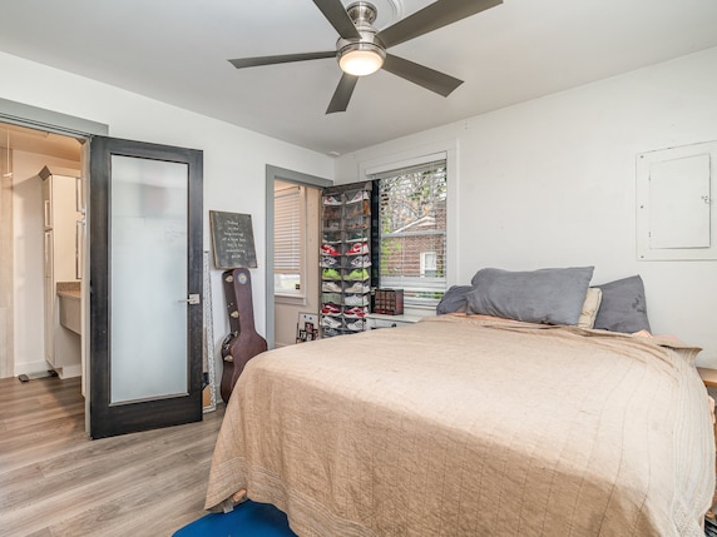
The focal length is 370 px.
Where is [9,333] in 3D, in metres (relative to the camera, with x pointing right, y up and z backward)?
(-3.92, -0.73, -4.07)

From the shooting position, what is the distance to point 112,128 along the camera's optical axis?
9.38ft

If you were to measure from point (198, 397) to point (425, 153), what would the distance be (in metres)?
3.09

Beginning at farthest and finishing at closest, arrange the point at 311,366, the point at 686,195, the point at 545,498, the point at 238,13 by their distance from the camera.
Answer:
the point at 686,195 > the point at 238,13 > the point at 311,366 > the point at 545,498

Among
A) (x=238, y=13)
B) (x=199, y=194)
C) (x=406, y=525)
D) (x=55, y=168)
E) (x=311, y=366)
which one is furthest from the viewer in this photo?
(x=55, y=168)

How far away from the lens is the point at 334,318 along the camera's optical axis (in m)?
4.34

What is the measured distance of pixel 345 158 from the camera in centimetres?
465

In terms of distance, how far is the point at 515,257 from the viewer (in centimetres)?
325

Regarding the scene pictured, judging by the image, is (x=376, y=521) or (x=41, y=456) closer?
(x=376, y=521)

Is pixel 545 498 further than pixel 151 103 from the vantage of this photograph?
No

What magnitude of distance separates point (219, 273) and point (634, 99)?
11.8ft

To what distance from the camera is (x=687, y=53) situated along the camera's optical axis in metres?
2.51

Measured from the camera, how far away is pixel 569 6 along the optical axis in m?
2.02

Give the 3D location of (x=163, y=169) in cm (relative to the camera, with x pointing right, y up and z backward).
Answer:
(-158, 80, -297)

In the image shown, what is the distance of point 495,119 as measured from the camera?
3.37 m

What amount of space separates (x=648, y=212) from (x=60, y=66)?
4211 millimetres

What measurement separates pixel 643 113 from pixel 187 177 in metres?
3.44

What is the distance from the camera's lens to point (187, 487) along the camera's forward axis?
2.02 meters

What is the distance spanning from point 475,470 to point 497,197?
2.82 meters

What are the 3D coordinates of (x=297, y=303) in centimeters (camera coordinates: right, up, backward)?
(-81, -46, -493)

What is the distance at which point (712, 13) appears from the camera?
212 centimetres

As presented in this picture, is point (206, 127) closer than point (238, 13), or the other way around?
point (238, 13)

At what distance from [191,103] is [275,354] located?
101 inches
